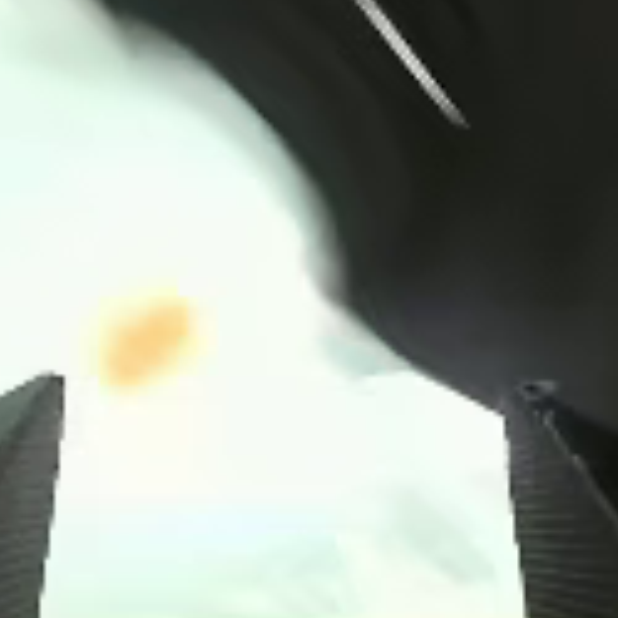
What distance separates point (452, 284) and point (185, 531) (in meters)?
0.12

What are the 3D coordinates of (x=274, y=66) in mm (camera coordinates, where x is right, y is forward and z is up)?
(-10, 326, 67)

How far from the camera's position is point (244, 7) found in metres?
0.31

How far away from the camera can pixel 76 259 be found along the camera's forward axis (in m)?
0.33

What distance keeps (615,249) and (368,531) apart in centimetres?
13.0

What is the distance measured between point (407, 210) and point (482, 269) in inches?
1.41

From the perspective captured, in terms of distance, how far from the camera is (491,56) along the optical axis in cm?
34.4

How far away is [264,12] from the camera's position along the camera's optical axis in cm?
31.5

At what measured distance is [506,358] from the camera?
1.332 ft

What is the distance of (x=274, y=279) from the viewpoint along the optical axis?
1.194ft

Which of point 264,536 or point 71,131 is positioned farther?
point 264,536

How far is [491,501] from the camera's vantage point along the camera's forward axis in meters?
0.44

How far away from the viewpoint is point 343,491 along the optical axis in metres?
0.41

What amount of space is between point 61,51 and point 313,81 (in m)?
0.07

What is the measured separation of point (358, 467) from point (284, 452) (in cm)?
3.1

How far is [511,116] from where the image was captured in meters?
0.36

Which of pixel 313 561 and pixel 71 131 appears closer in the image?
pixel 71 131

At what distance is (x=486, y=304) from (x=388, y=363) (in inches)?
1.50

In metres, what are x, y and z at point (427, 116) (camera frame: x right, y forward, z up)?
(0.035, 0.350, 0.057)

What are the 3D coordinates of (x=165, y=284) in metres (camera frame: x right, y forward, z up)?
(-0.042, 0.347, 0.007)
